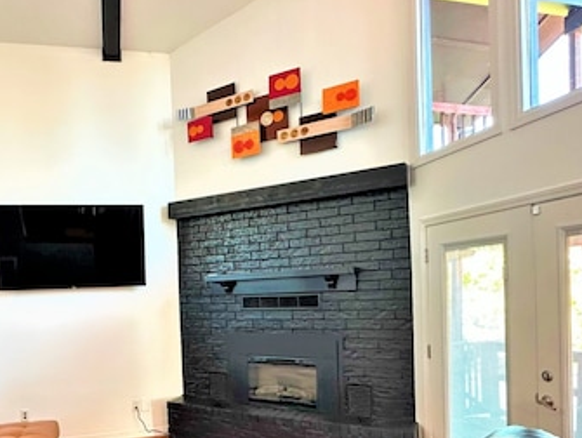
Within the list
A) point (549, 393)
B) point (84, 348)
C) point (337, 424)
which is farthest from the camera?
point (84, 348)

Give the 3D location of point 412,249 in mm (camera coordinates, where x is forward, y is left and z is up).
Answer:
(3605, -860, -272)

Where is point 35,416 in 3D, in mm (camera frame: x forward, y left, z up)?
(3808, 2514, -1937)

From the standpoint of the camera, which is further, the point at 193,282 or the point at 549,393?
the point at 193,282

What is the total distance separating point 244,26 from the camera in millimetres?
4575

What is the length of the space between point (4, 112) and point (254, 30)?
8.36 feet

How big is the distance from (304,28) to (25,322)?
3.72 m

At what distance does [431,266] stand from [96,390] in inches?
130

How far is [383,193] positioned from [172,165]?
2.22 metres

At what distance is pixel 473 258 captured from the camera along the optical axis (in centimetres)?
315

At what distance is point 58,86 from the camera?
451 cm

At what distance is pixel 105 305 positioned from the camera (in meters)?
4.29

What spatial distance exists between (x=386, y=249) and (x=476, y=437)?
1443 mm

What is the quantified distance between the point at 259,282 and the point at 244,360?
77cm

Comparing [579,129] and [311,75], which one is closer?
[579,129]

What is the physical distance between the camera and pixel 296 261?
401 cm

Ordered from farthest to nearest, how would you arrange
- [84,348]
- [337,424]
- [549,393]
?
[84,348] → [337,424] → [549,393]

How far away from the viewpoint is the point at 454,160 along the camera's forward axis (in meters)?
3.32

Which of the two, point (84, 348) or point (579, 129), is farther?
point (84, 348)

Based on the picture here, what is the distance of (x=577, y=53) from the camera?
2.73m

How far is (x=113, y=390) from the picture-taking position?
163 inches

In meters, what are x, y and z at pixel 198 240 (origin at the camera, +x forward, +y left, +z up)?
(4.55, 0.97, -0.25)

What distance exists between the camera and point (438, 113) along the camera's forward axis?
12.1 feet
